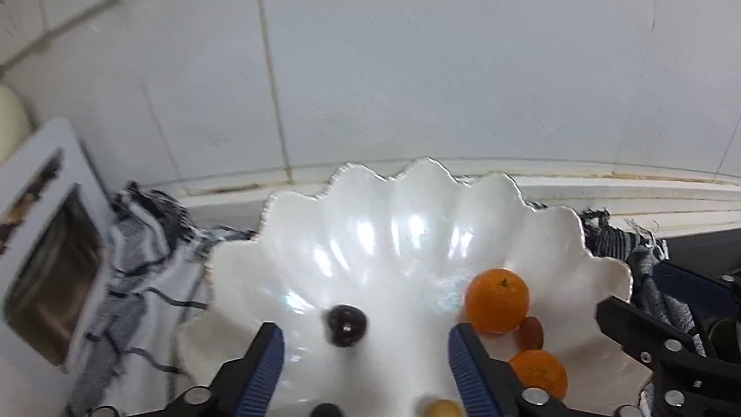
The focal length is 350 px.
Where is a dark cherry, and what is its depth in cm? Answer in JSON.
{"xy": [346, 324], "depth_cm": 21.9}
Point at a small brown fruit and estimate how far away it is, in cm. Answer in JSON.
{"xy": [531, 331], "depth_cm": 21.7}
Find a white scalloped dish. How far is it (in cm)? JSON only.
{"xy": [404, 218], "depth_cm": 27.7}
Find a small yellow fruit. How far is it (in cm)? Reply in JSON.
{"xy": [441, 416], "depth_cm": 18.4}
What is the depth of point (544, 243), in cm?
24.4
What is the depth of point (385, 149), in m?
0.285
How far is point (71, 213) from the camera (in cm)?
22.5
